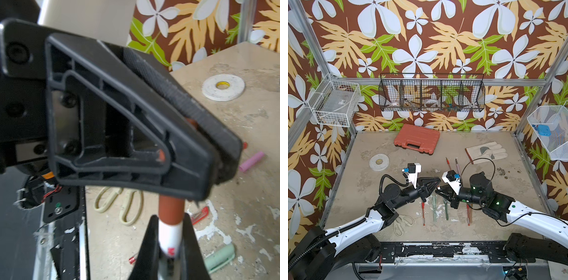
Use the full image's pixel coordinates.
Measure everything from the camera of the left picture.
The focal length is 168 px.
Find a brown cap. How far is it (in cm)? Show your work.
Pixel: (170, 210)
Edges: (158, 208), (183, 213)
Size in pixels = sqrt((183 - 158)^2 + (213 - 208)^2) = 25 px
Actual size: about 1.0 cm
Distance = focal length * actual size / size in pixels = 168 * 1.0 / 25 = 6.7 cm
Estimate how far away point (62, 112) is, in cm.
7.6
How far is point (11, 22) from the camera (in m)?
0.062
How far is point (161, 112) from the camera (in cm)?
5.2
